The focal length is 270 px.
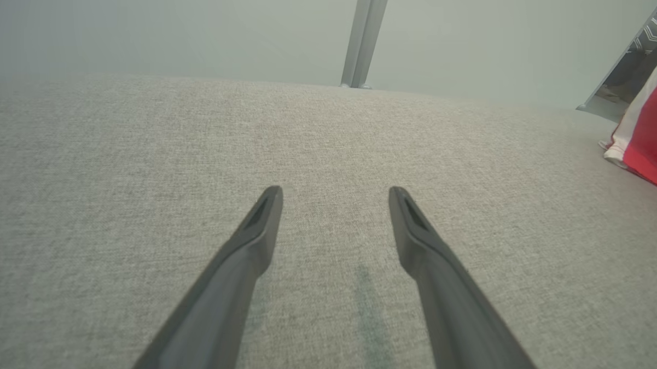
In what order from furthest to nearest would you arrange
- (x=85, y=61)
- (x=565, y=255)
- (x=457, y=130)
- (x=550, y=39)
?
(x=550, y=39) > (x=85, y=61) > (x=457, y=130) > (x=565, y=255)

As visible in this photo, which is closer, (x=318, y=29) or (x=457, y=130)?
(x=457, y=130)

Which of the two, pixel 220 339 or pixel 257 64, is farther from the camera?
pixel 257 64

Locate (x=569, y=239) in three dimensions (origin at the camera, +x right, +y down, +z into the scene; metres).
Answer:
(0.159, 0.036, 0.171)

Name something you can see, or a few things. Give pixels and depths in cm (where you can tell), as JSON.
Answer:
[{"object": "metal post", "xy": [362, 38], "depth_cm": 60.6}, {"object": "person", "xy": [647, 42]}, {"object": "garment", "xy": [647, 129]}]

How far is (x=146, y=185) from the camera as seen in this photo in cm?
14.5

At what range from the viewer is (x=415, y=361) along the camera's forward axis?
0.105 meters

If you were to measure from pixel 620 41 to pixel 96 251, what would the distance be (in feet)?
4.513

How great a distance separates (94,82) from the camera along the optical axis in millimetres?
228

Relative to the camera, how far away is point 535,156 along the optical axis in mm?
250

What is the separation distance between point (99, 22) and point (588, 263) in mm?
720

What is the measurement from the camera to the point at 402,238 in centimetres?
8.6

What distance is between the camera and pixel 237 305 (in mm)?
68

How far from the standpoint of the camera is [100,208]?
0.129 m

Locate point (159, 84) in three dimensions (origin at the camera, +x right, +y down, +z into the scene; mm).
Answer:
(-158, -94, 244)

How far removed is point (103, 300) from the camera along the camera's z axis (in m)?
0.100

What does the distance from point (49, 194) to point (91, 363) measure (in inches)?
3.73
